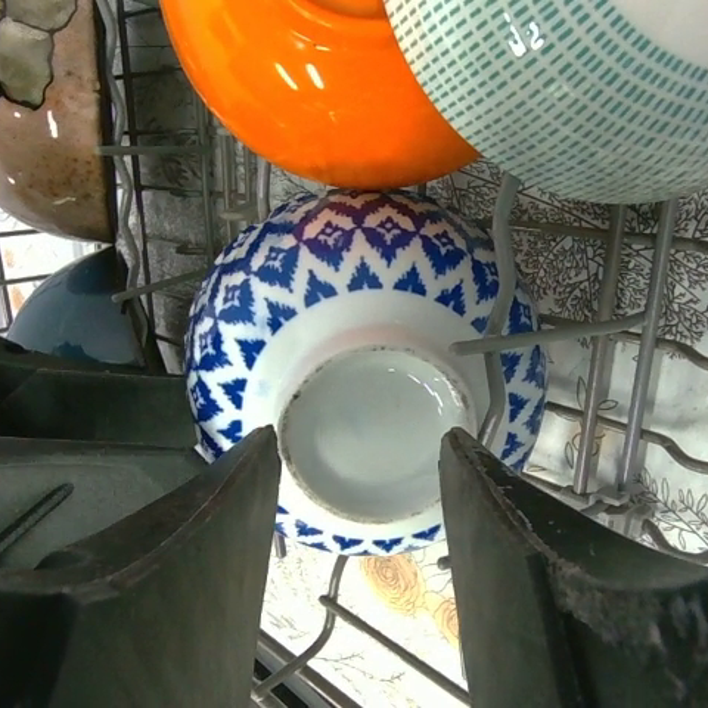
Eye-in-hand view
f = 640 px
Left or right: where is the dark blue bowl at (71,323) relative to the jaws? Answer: Left.
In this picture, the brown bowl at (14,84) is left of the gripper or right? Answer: Left.
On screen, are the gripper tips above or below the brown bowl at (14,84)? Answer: Below.
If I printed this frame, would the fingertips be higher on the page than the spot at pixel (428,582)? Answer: Yes.
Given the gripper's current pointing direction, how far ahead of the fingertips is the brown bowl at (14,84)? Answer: 14.5 cm.
